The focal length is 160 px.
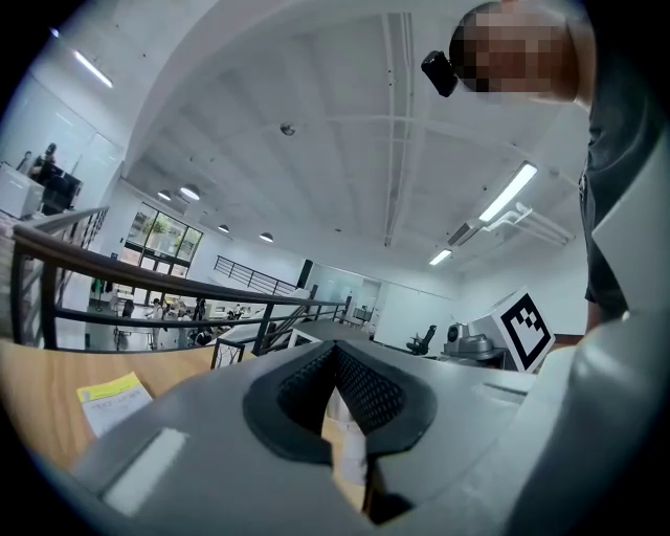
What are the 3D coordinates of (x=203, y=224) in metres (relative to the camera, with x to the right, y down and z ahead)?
(-5.927, -1.840, 5.831)

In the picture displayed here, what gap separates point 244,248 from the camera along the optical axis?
7039 mm

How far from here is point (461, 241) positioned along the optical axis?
262.8 cm

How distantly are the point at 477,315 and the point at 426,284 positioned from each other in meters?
2.02

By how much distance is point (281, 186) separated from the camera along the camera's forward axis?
14.083ft

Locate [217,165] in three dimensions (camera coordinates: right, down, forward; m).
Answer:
(-3.502, -2.964, 3.605)

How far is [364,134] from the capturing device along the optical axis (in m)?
2.07

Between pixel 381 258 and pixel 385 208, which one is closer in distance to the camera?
pixel 385 208

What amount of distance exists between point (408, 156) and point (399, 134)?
388 millimetres

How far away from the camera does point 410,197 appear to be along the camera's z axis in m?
3.04

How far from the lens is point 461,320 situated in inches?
165.71

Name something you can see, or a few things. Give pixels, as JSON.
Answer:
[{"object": "yellow booklet", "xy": [112, 398]}, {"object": "pale strip", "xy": [351, 456]}]

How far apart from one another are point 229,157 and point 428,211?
17.108 ft

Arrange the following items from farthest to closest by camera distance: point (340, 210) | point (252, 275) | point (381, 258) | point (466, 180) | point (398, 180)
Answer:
1. point (252, 275)
2. point (381, 258)
3. point (340, 210)
4. point (398, 180)
5. point (466, 180)

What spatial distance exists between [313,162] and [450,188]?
9.175 feet

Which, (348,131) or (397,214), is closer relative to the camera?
(348,131)

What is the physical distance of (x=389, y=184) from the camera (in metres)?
2.75

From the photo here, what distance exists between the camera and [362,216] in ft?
15.14
